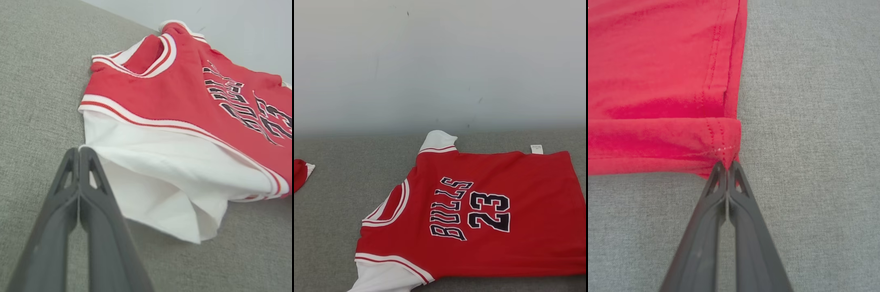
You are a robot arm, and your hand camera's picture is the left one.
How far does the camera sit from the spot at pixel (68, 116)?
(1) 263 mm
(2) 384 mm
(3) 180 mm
(3)

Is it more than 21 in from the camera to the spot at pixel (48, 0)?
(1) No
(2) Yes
(1)

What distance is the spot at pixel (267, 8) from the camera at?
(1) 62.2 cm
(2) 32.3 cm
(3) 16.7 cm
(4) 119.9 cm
(1)

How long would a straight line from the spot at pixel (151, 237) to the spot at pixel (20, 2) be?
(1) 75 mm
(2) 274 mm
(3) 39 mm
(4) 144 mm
(2)

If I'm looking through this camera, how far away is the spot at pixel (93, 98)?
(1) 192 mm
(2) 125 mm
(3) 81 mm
(1)

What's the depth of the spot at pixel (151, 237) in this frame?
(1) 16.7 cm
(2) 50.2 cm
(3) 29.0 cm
(1)

